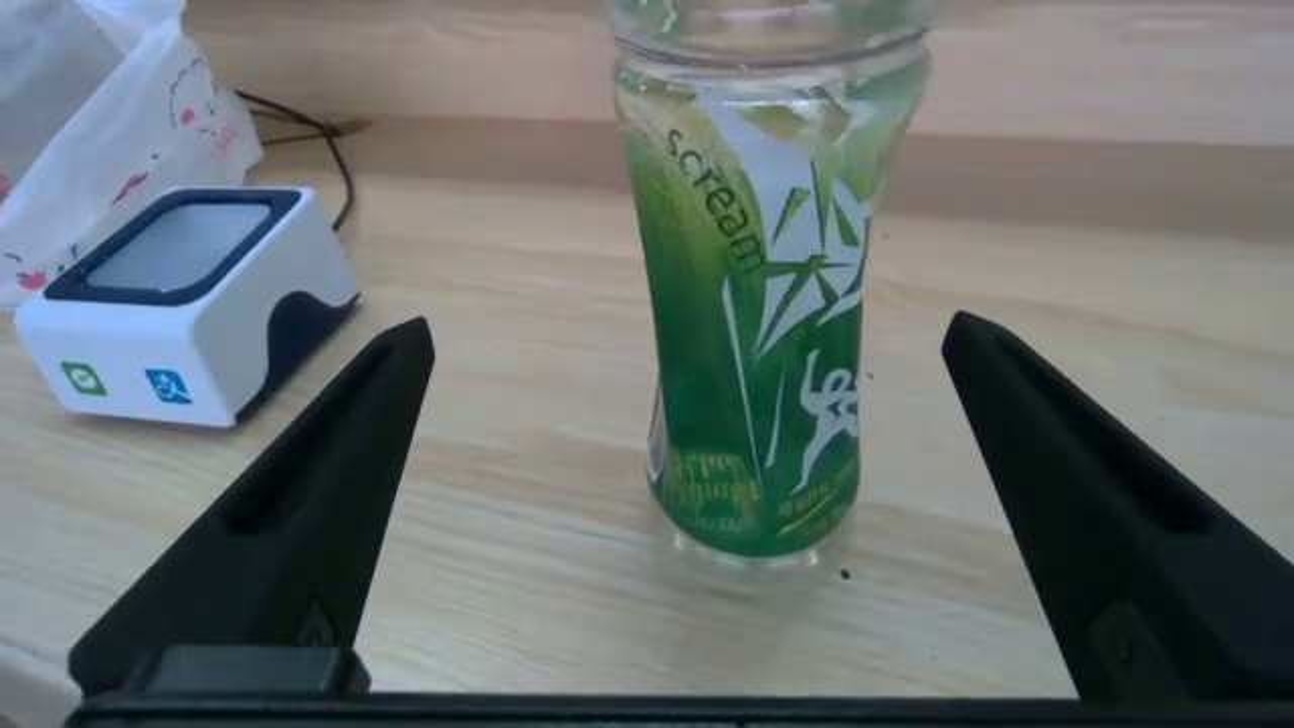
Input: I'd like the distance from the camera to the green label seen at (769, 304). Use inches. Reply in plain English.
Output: The green label seen at (769, 304) has a depth from the camera of 6.1 inches.
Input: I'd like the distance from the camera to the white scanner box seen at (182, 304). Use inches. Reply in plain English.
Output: The white scanner box seen at (182, 304) has a depth from the camera of 11.2 inches.
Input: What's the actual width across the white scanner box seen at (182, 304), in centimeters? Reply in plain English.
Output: The white scanner box seen at (182, 304) is approximately 14.6 centimeters in width.
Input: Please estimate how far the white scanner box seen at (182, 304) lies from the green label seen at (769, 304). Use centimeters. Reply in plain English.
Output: In the real scene, the white scanner box seen at (182, 304) and the green label seen at (769, 304) are separated by 26.2 centimeters, point to point.
